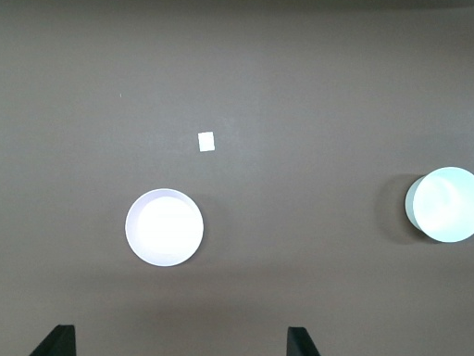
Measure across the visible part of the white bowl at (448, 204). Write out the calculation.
True size ≈ 11.8 cm
Edges: (430, 172), (464, 239)
Apparent size = √((464 - 430)² + (239 - 172)²) = 75 px
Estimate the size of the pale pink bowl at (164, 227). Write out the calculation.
True size ≈ 12.5 cm
Edges: (125, 228), (204, 228)
Apparent size = 204 - 125 = 79 px
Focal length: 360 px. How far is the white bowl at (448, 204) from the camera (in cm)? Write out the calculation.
Distance = focal length · true size / apparent size = 360 · 11.8 / 75 = 56.6 cm
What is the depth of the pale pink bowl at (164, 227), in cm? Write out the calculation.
Distance = focal length · true size / apparent size = 360 · 12.5 / 79 = 57.0 cm
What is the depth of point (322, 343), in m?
0.60
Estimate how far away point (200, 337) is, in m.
0.60
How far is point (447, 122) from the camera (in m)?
0.59
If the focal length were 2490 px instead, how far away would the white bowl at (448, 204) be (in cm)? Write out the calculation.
Distance = focal length · true size / apparent size = 2490 · 11.8 / 75 = 391.8 cm
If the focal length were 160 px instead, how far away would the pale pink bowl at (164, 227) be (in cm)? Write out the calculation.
Distance = focal length · true size / apparent size = 160 · 12.5 / 79 = 25.3 cm
